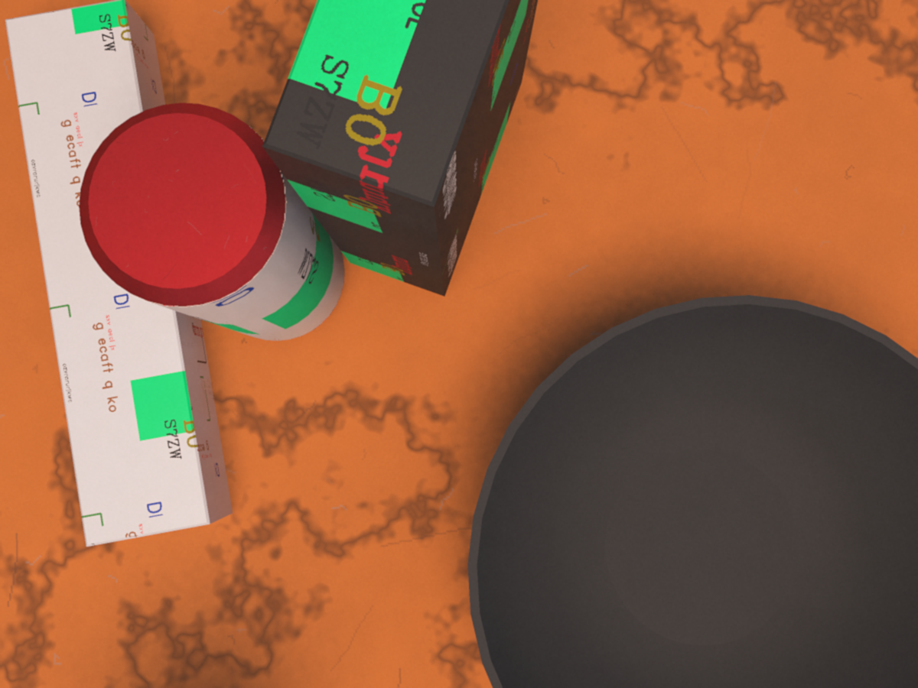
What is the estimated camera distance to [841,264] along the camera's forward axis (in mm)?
369

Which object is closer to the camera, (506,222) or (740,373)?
(740,373)

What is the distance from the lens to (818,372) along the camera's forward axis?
33.4 centimetres

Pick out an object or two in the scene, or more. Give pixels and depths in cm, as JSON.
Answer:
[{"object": "box", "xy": [99, 326], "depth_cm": 33.2}]

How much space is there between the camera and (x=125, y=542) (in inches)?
14.22

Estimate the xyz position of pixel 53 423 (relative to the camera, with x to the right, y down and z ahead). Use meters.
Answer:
(-0.159, 0.031, 0.364)

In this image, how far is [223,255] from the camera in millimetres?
233

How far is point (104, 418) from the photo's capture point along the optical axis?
33.0cm

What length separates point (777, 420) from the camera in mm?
353

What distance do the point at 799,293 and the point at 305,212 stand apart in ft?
0.67

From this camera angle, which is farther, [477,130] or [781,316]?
[781,316]

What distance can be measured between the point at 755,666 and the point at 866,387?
0.374 ft

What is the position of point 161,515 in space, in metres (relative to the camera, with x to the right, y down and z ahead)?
(-0.105, 0.061, 0.327)

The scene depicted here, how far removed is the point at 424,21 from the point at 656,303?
19.3 centimetres

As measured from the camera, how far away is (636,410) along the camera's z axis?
35.1 cm

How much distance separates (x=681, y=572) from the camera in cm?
35.7

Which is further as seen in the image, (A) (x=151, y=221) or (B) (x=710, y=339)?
(B) (x=710, y=339)

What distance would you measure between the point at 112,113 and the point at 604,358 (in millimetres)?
198
